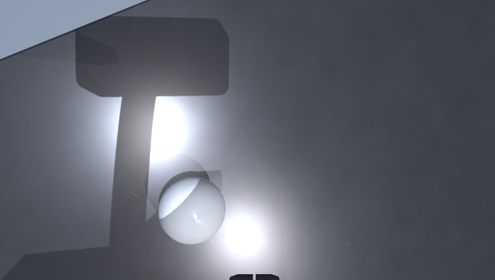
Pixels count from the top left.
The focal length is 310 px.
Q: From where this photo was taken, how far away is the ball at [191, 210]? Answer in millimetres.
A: 242mm
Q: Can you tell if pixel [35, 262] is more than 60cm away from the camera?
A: No
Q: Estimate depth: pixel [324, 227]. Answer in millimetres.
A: 342mm
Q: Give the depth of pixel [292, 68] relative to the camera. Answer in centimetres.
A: 31cm
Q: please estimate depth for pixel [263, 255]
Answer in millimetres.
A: 324mm
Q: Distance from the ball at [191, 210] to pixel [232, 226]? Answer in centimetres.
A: 8cm
